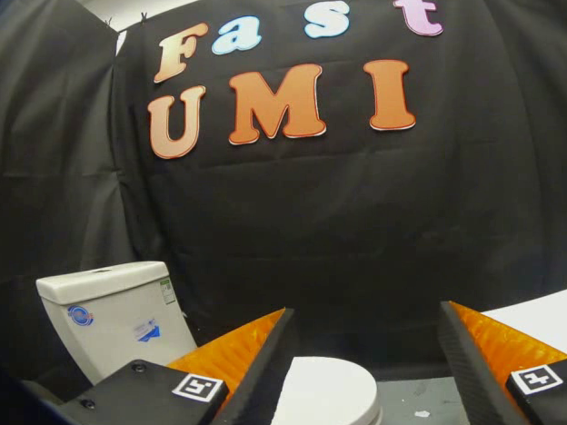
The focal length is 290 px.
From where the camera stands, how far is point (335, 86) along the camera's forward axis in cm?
110.9

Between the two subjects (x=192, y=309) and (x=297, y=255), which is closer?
(x=297, y=255)

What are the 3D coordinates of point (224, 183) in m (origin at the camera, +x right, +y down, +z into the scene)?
(-0.266, -0.138, 1.284)

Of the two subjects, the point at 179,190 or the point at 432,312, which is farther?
the point at 179,190

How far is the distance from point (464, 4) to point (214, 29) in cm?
135.7

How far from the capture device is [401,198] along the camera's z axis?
108.4cm

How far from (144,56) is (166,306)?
1614 millimetres

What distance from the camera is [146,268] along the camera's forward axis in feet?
2.276

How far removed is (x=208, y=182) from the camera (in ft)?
4.295

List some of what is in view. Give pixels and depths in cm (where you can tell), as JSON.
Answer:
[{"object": "white toilet", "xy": [124, 321]}, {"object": "black cloth wall", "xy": [339, 235], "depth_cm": 116.8}]

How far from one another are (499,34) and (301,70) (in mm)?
1009

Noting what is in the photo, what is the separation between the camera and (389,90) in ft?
3.459

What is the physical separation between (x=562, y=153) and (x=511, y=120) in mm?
294

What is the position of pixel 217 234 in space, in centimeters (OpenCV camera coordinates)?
(-31.1, 12.0, 133.7)

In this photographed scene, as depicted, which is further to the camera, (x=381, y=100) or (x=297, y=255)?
(x=297, y=255)

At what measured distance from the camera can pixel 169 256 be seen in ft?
4.821

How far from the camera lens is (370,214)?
112.4 cm

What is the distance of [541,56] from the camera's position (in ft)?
2.348
